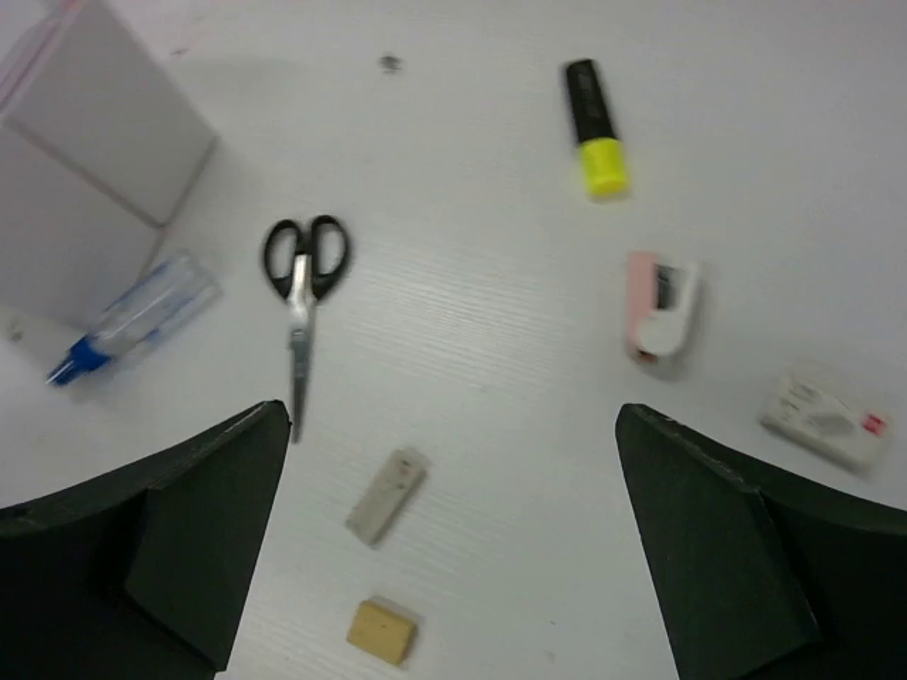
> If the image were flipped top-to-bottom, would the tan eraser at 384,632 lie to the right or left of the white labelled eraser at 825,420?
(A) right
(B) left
B
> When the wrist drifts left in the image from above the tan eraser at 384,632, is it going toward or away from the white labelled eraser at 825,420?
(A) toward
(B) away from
B
